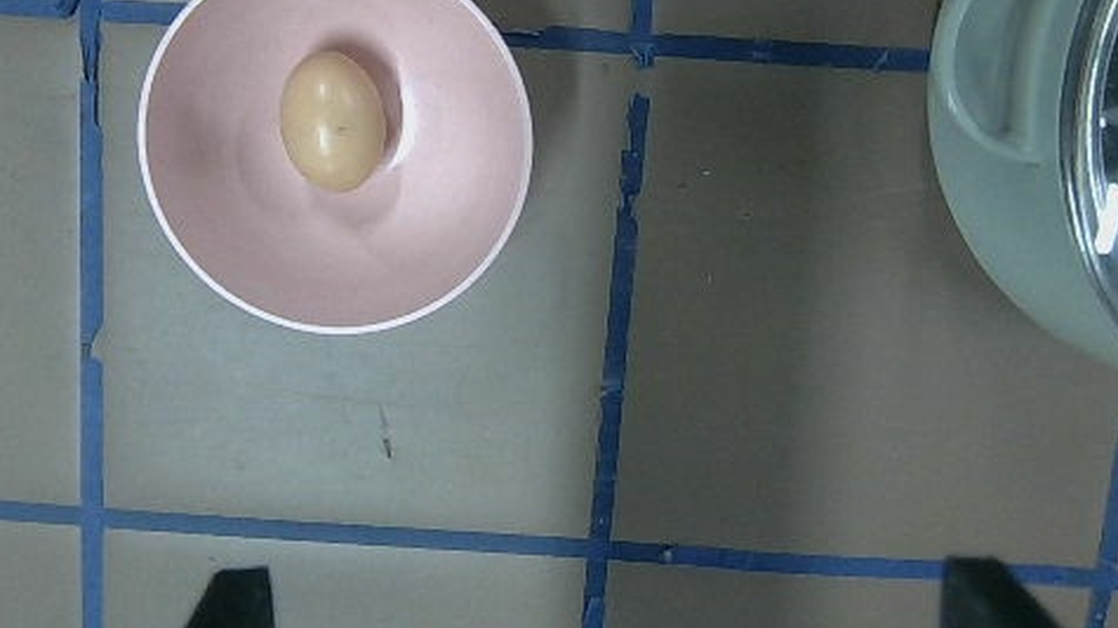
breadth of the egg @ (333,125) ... 0.042 meters.
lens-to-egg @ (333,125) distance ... 0.440 meters.
